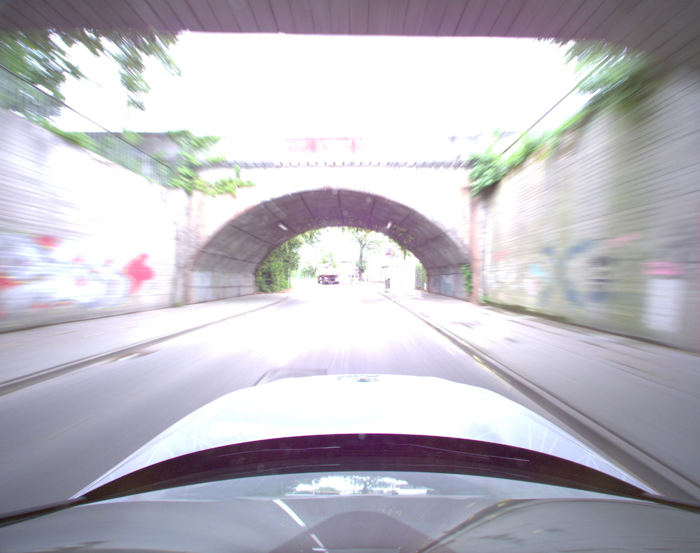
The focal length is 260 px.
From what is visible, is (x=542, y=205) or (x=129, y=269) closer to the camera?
(x=542, y=205)

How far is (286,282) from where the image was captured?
1131 inches

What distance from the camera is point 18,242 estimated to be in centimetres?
667

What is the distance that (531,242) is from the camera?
8817mm

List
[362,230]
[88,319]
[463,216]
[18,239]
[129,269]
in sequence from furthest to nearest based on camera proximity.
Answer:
[362,230] > [463,216] > [129,269] > [88,319] > [18,239]

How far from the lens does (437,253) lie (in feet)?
52.6

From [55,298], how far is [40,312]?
515 millimetres

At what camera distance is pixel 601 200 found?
629 cm

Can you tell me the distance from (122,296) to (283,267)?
54.0 feet

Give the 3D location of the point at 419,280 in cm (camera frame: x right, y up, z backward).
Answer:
(609, -53, -2458)

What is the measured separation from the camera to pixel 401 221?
15.2 m

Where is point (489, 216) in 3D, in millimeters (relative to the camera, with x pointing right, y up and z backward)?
(6109, 2610, -11884)

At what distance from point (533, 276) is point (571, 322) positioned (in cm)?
206

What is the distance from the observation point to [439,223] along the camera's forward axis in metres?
12.5

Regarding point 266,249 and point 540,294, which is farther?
point 266,249

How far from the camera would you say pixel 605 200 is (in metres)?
6.19

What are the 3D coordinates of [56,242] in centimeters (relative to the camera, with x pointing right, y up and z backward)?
(-853, 92, -749)

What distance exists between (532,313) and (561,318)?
121 cm

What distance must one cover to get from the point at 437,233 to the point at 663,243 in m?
8.74

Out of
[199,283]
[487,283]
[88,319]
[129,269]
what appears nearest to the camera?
[88,319]

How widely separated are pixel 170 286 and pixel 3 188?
6092mm

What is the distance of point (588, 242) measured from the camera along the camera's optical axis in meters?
6.60
